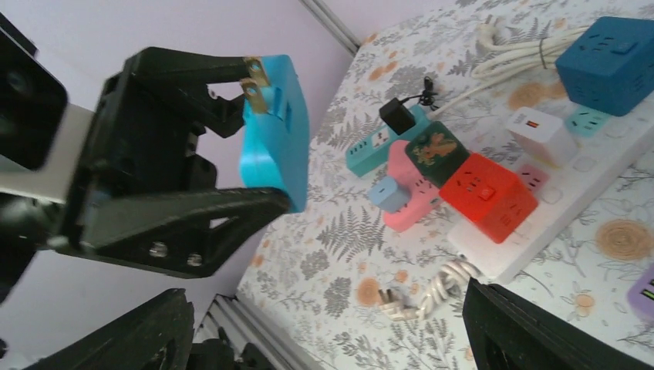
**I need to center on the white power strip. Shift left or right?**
Right.

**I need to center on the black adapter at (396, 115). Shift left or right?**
Right.

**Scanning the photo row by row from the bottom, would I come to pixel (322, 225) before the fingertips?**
No.

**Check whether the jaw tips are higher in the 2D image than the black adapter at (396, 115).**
No.

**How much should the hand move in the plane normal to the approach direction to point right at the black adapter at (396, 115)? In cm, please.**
8.9cm to the right and 4.4cm down.

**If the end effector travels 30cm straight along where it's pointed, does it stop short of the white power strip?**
No.

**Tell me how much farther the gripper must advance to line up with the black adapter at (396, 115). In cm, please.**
43.3cm.

